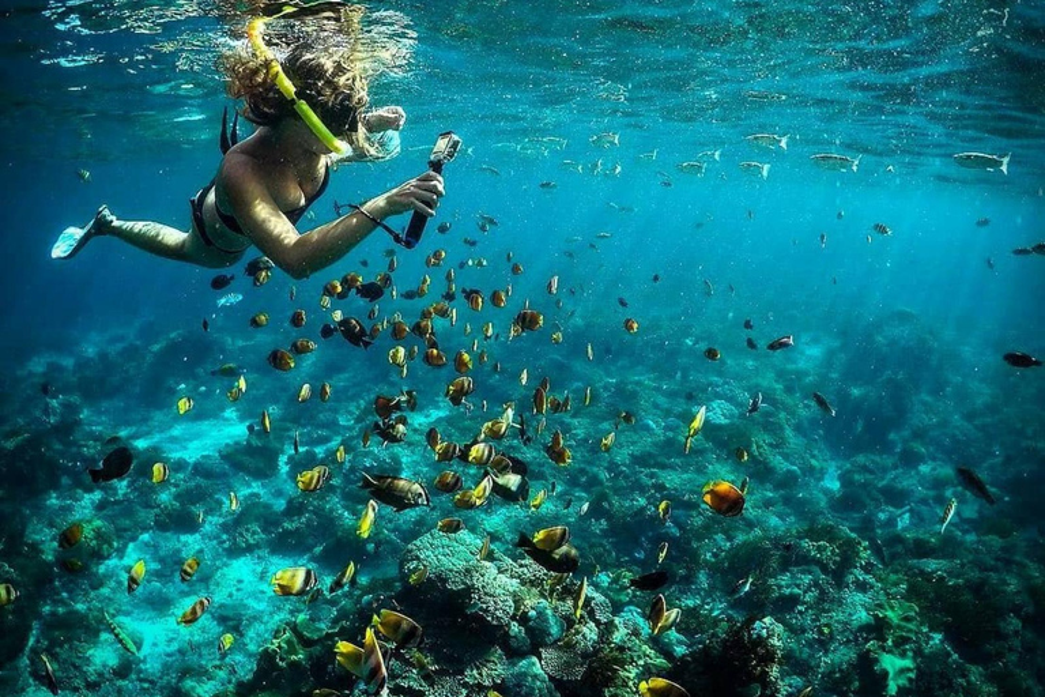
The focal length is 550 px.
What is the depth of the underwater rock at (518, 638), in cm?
602.3
